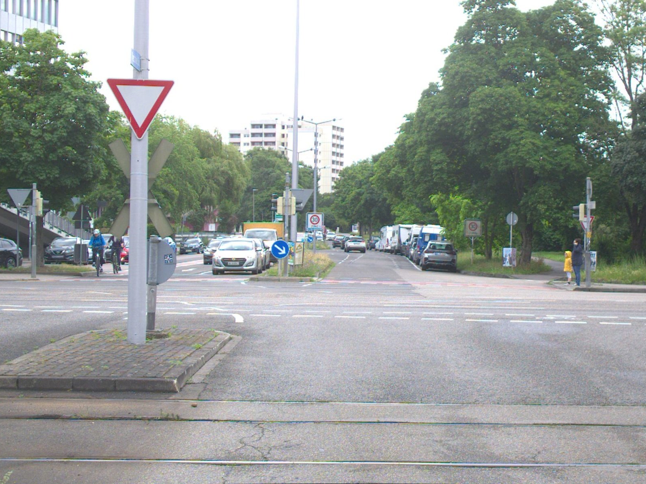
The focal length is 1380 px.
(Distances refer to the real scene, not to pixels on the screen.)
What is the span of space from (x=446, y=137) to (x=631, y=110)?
11.0 meters

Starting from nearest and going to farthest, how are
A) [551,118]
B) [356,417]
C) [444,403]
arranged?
1. [356,417]
2. [444,403]
3. [551,118]

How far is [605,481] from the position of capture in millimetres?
8970

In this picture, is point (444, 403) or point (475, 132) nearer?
point (444, 403)

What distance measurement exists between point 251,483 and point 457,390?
18.2ft

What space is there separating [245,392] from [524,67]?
56.3 metres

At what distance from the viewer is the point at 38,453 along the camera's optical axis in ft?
32.3

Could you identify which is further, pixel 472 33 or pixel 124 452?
pixel 472 33

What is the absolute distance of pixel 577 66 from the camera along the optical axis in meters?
68.7

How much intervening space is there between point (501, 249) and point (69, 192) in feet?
110

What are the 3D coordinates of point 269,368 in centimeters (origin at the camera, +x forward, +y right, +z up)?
(1539, -60, -140)

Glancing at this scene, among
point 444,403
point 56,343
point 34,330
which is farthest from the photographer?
point 34,330

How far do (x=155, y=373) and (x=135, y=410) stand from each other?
1.85m

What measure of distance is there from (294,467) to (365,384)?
4881 millimetres

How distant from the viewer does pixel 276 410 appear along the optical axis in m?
12.5

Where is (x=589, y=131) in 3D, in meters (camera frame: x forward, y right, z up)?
(64.62, 12.48, 5.13)

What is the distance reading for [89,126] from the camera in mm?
52877

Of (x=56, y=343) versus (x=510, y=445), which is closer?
(x=510, y=445)

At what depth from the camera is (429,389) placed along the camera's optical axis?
13.8 m

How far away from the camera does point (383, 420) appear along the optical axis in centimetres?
1184

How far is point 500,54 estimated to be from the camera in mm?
66455

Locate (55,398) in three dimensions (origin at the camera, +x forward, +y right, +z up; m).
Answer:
(12.96, -2.50, -1.46)

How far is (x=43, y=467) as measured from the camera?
9.22m
